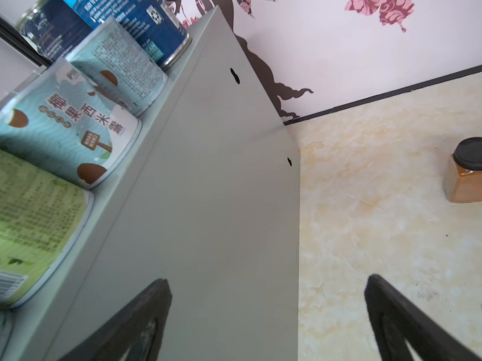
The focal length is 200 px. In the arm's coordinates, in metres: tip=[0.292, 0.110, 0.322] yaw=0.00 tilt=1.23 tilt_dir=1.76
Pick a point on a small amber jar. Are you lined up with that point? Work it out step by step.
Small amber jar: at (472, 169)
Spot straight below the gripper: (362, 336)
Gap right in the image ≈ 0.196 m
Gap up in the image ≈ 0.147 m
Image right, in the arm's axes = (cos(yaw), sin(yaw)) = (cos(0.00), sin(0.00)) = (1.000, 0.000)
Image up, in the arm's axes = (-sin(yaw), cos(yaw)) = (0.000, 1.000)
Move = gap right · image right + gap up · image up = 0.196 · (1.000, 0.000) + 0.147 · (0.000, 1.000) = (0.196, 0.147) m
New position = tip + move = (0.292, 0.110) + (0.196, 0.147) = (0.488, 0.257) m
Distance to move = √(0.196² + 0.147²) = 0.245 m
Lined up (within 0.02 m)? 0.245 ≥ 0.02, so no
